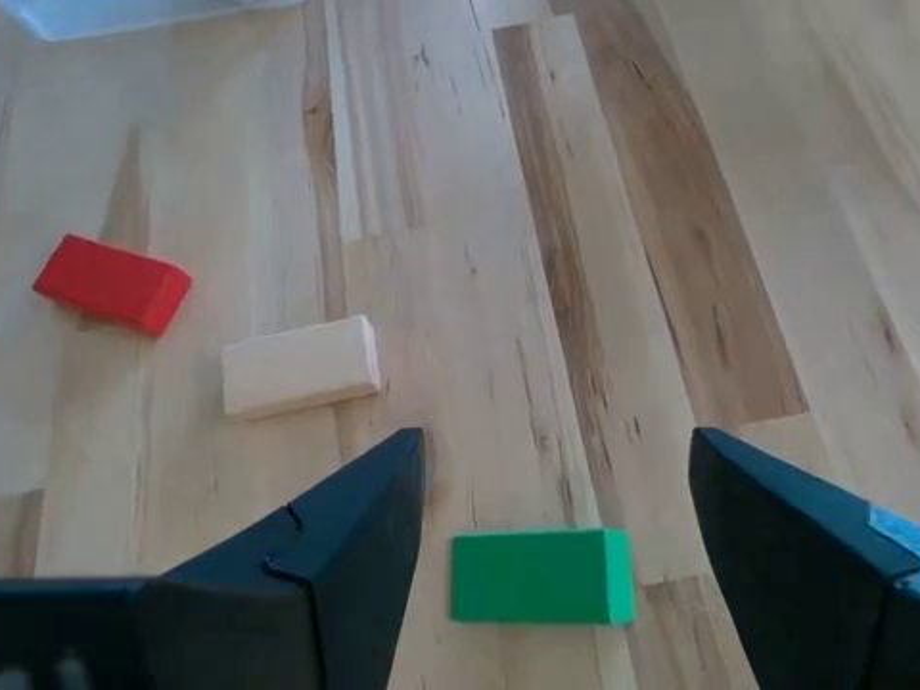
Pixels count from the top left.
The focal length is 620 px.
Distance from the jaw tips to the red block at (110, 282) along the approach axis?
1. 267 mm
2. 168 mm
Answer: 2.
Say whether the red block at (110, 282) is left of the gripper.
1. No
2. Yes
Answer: 2.
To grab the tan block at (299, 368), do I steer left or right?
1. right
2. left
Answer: 2.
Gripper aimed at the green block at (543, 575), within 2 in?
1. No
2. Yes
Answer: 1.
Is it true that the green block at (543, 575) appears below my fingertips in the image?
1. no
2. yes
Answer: 2.
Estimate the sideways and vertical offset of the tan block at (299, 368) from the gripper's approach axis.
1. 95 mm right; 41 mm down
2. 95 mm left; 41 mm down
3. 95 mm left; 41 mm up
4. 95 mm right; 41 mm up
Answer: 2.
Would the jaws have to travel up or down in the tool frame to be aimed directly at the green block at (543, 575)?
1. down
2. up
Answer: 1.
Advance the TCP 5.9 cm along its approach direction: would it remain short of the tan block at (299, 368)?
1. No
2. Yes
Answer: 2.
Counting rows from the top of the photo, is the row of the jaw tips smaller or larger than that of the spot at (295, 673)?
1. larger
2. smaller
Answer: 2.
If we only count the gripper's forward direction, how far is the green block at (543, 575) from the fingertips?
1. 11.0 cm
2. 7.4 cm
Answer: 2.
